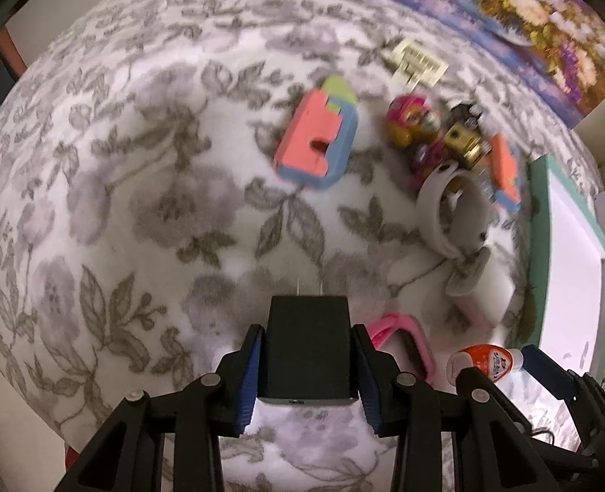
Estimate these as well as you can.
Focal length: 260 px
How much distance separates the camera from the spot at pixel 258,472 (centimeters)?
11.6 centimeters

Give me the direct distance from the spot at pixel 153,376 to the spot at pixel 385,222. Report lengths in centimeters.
17.8 centimeters

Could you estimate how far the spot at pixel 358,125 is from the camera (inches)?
6.9 inches

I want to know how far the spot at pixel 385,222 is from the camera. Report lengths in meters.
0.162 meters

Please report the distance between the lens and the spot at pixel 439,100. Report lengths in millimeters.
197 millimeters

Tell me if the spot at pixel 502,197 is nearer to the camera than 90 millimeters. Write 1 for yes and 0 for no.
0

